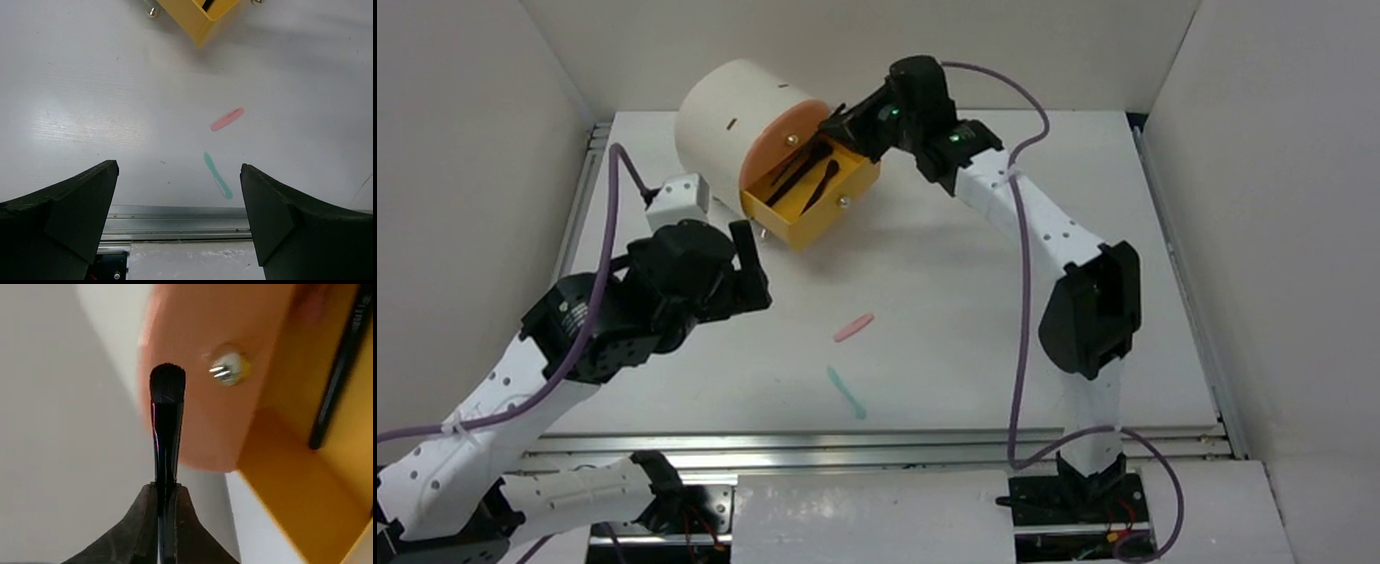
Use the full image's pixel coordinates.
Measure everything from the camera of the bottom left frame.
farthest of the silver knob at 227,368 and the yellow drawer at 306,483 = the yellow drawer
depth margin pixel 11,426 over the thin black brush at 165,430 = 501 mm
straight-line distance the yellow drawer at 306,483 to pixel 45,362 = 495 mm
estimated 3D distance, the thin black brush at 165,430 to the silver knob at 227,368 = 115 mm
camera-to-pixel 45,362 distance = 653 mm
